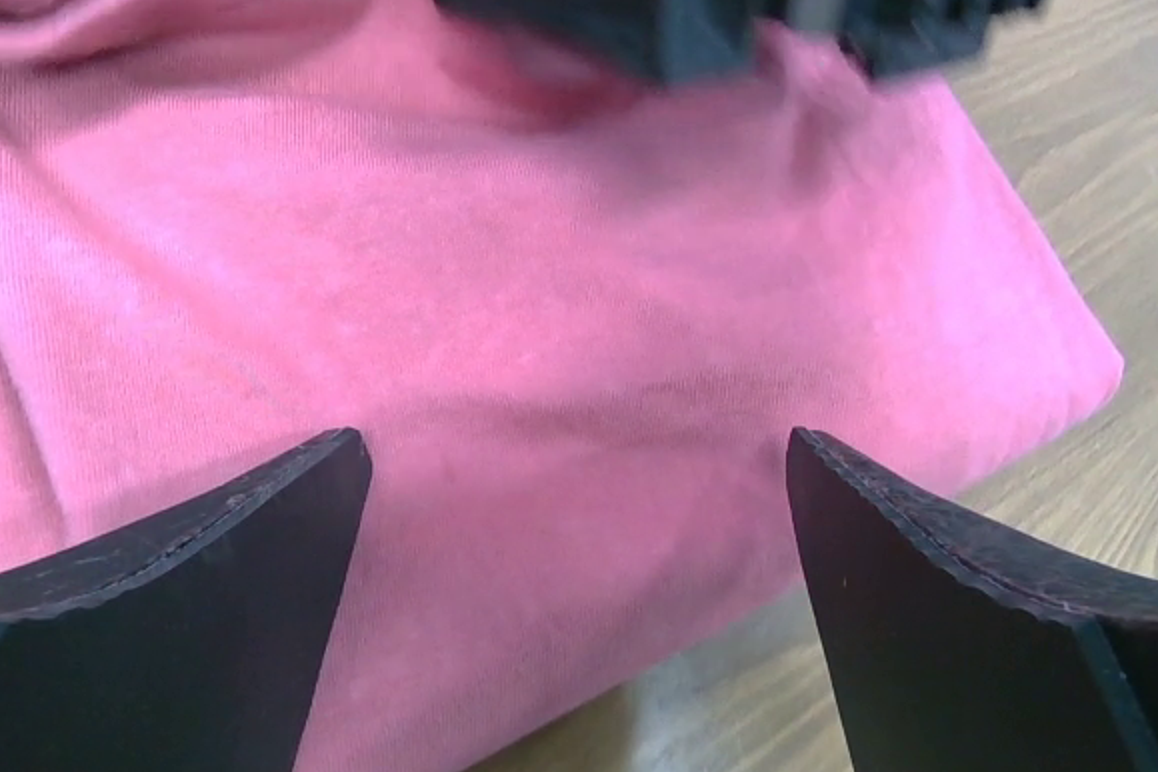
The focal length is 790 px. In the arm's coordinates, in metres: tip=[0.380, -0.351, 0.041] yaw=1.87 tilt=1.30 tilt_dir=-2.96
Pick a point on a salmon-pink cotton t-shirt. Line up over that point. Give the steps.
Salmon-pink cotton t-shirt: at (561, 331)
Where the gripper would land: (552, 463)
Offset right in the picture ≈ 0.000 m
Offset up in the picture ≈ 0.028 m
Picture right, in the arm's axes = (cos(yaw), sin(yaw)) = (cos(1.87), sin(1.87)) = (-0.295, 0.956)
Picture up, in the arm's axes = (-sin(yaw), cos(yaw)) = (-0.956, -0.295)
Move = offset right * picture right + offset up * picture up = 0.000 * (-0.295, 0.956) + 0.028 * (-0.956, -0.295) = (-0.027, -0.008) m
Target = tip + move = (0.380, -0.351) + (-0.027, -0.008) = (0.353, -0.359) m
Distance to move = sqrt((-0.027)^2 + (-0.008)^2) = 0.028 m
Already lined up (within 0.02 m)? 0.028 >= 0.02, so no
